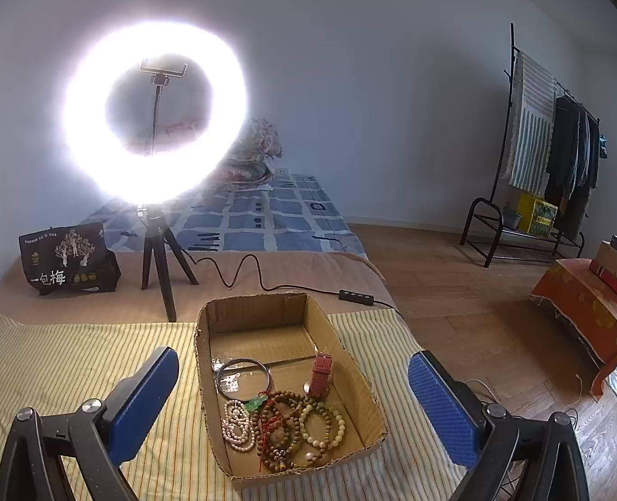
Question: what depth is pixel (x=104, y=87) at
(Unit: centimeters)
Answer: Around 26.5 centimetres

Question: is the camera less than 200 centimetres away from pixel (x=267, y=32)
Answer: Yes

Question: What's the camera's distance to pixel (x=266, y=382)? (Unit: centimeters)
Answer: Around 33.3 centimetres

